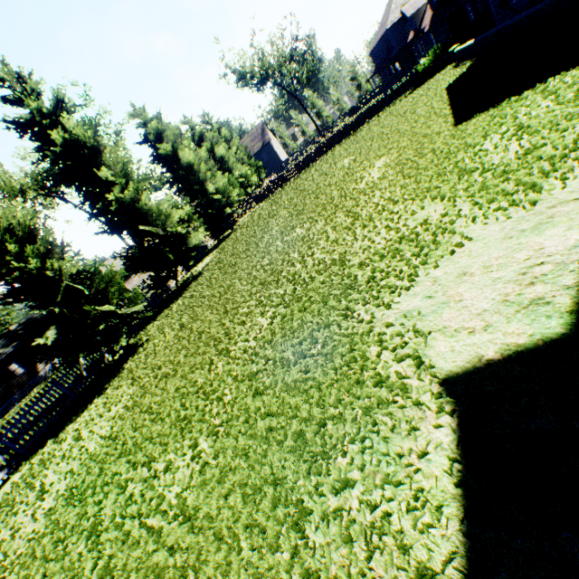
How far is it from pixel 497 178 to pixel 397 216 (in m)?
1.90

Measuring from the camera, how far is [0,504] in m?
8.00

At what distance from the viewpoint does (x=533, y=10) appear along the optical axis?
36.7 feet

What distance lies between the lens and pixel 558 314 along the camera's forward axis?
2.61 metres

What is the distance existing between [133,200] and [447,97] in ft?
54.5

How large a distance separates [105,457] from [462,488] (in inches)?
268

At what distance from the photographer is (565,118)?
5105mm

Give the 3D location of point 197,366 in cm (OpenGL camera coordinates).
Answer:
(-216, -182, -681)

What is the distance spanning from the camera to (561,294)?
2734mm

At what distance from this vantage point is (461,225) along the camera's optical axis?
4.62m

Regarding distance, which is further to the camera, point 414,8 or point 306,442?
point 414,8

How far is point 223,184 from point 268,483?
83.2 feet

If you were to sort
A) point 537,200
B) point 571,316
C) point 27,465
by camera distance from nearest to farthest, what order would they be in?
point 571,316, point 537,200, point 27,465

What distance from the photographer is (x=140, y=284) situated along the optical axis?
119 feet

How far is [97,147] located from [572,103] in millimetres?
19254

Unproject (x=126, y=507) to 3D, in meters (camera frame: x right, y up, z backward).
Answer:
(-2.42, -3.23, -4.30)

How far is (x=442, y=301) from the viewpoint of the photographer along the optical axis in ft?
11.8

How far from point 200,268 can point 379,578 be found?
67.9 ft

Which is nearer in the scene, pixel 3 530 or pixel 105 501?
pixel 105 501

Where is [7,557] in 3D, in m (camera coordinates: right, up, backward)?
(-5.21, -4.95, -5.35)

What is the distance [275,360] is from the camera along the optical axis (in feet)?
16.0

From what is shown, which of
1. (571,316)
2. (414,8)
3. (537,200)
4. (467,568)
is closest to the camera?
(467,568)

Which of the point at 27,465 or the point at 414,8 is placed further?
the point at 414,8
